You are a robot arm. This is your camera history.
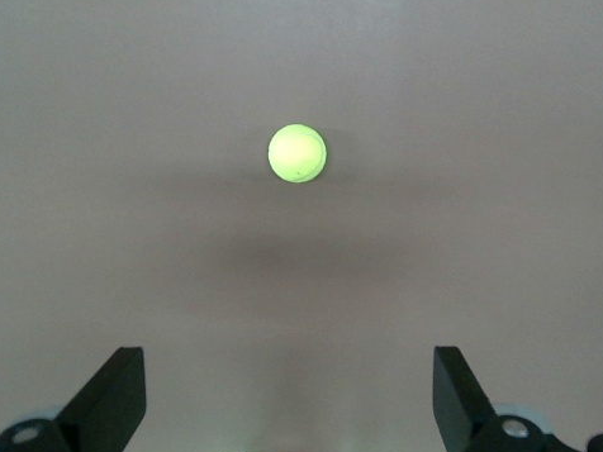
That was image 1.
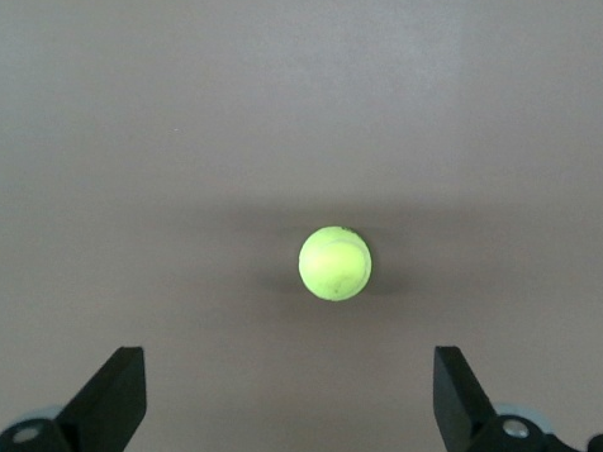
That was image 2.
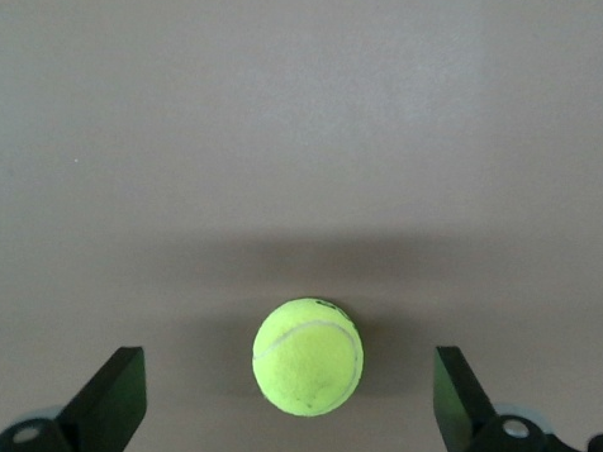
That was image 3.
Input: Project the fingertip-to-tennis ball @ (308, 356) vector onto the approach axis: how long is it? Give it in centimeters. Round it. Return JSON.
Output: {"result_cm": 10}
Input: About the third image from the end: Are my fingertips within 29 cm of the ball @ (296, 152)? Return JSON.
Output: {"result": false}
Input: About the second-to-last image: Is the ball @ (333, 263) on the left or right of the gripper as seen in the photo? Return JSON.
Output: {"result": "right"}
